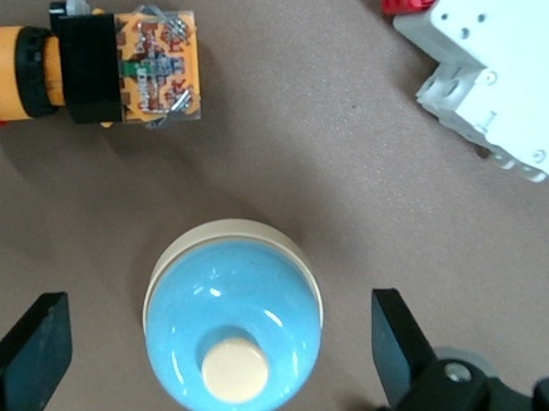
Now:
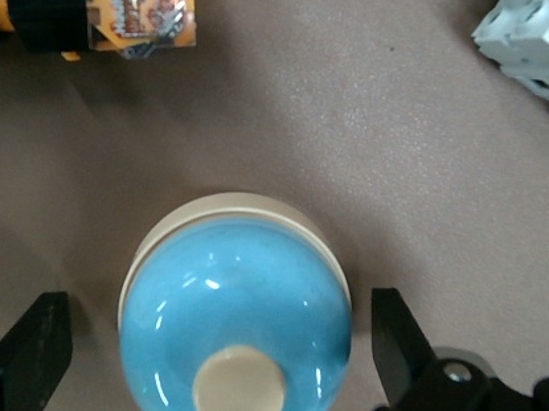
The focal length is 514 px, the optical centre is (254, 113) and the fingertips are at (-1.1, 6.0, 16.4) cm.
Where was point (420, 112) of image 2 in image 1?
[376, 155]
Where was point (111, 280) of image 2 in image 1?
[137, 288]
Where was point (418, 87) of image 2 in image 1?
[375, 136]
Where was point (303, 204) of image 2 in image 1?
[285, 226]
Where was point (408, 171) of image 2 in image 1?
[367, 200]
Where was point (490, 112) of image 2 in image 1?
[431, 154]
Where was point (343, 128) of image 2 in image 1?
[315, 168]
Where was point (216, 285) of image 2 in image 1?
[218, 292]
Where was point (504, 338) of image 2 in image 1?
[446, 330]
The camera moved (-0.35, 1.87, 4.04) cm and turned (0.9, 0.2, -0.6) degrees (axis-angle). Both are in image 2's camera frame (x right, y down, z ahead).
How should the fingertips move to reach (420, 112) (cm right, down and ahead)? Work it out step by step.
In image 1: (376, 155)
Lens distortion: small
Without the rotation = (376, 155) rotated by (-0.9, -0.2, 0.6) degrees = (374, 164)
Disparity in y = 164 - 112 = 52 px
Pixels from centre = 164 - 113 = 51 px
Depth = (focal length * move down - pixels from centre * move ahead) / disparity = (514 * 1.87 - 51 * 4.04) / 52 = (961.18 - 206.04) / 52 = 755.14 / 52 = 14.5 cm
Right of the camera = (x - centre x) * depth / focal length = (420 - 254) * 14.5 / 514 = 4.7 cm
Down from the camera = (y - centre y) * depth / focal length = (112 - 113) * 14.5 / 514 = 0.0 cm
From the fingertips = (right, down, depth) - fingertips = (4.7, 0.0, 14.5) - (-1.1, 6.0, 16.4) = (5.8, -6.0, -1.9) cm
Between the fingers? no
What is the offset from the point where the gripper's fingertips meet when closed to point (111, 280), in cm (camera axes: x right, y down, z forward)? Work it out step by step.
In image 1: (137, 288)
Lens distortion: small
Without the rotation = (137, 288) rotated by (-0.9, -0.2, 0.6) degrees = (133, 296)
Disparity in x = 133 - 111 = 22 px
Pixels from centre = 133 - 254 = -121 px
Depth = (focal length * move right - pixels from centre * move ahead) / disparity = (514 * (-0.35) - (-121) * 4.04) / 22 = (-179.9 - (-488.84)) / 22 = 308.94 / 22 = 14.0 cm
Right of the camera = (x - centre x) * depth / focal length = (111 - 254) * 14.0 / 514 = -3.9 cm
Down from the camera = (y - centre y) * depth / focal length = (280 - 113) * 14.0 / 514 = 4.5 cm
From the fingertips = (right, down, depth) - fingertips = (-3.9, 4.5, 14.0) - (-1.1, 6.0, 16.4) = (-2.8, -1.5, -2.4) cm
Between the fingers? maybe
